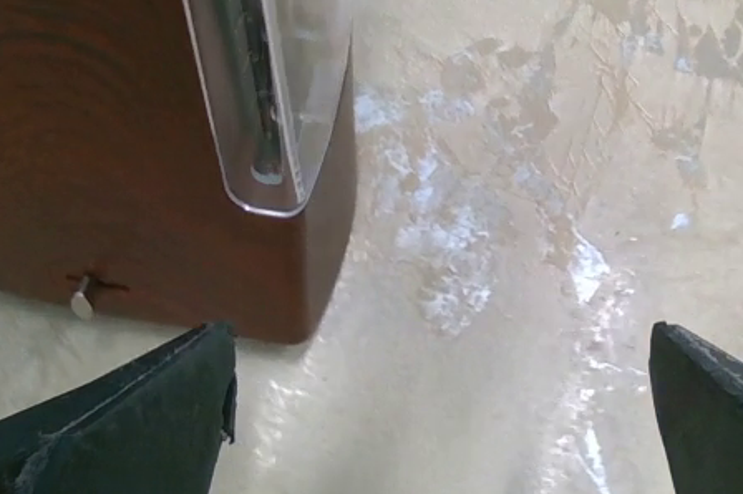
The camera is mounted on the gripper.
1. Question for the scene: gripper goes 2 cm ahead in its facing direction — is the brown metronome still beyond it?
Yes
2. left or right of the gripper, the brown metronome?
Should be left.
